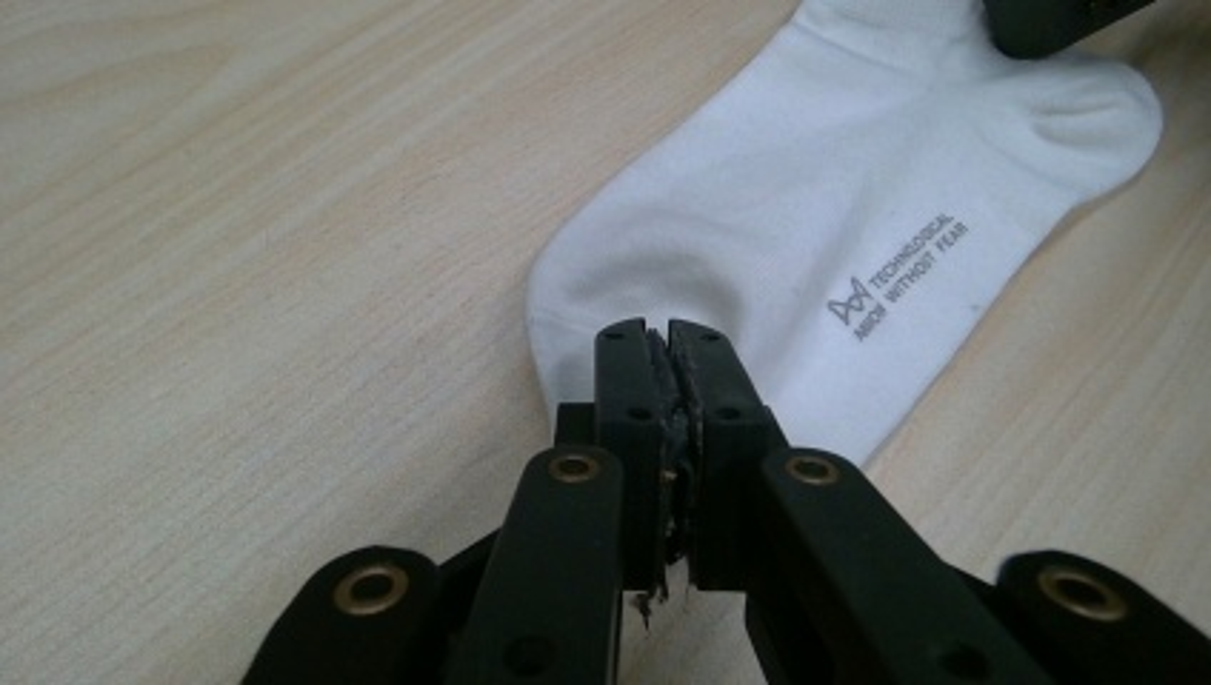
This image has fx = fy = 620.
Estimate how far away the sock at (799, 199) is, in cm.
13.8
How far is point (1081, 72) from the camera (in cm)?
16.9
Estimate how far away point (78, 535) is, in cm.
9.8
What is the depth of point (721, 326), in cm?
11.0
